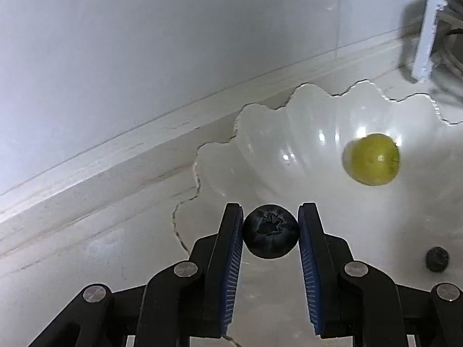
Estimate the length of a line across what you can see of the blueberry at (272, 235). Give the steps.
Physical size ≈ 2.2 cm
Endpoints: (258, 207), (283, 256)
Size in the image = √((283 − 258)² + (256 − 207)²) = 55 px
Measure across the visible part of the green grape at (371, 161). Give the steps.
Physical size ≈ 4.8 cm
Endpoints: (369, 134), (373, 186)
Size in the image = √((373 − 369)² + (186 − 134)²) = 52 px
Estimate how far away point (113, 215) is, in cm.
27.2
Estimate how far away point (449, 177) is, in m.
0.26
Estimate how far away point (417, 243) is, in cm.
23.2
